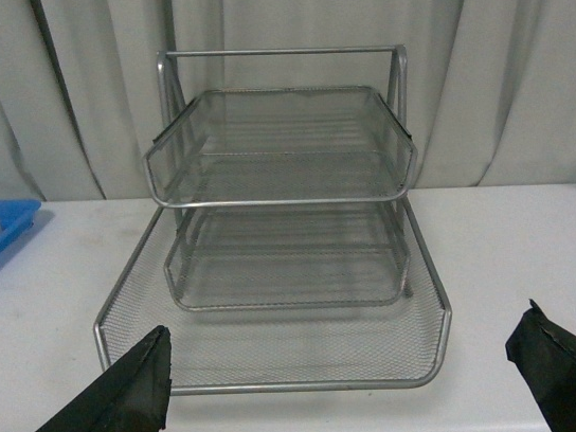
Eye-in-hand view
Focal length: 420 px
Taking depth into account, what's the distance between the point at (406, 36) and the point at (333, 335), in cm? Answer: Approx. 44.0 centimeters.
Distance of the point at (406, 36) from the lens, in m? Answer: Approx. 0.617 meters.
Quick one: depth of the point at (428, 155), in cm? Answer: Approx. 71.4 centimeters.
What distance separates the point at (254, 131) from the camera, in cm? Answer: Approx. 69.6 centimeters.
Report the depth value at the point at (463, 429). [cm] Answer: Approx. 35.2 centimeters.
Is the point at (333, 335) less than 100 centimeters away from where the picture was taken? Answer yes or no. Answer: Yes.
